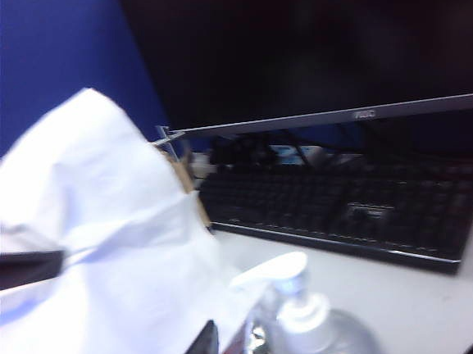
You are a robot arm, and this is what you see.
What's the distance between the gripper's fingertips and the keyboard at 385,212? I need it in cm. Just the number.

35.9

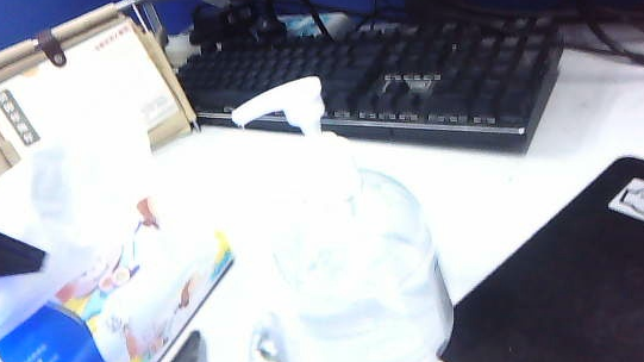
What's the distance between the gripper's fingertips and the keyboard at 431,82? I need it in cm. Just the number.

40.0

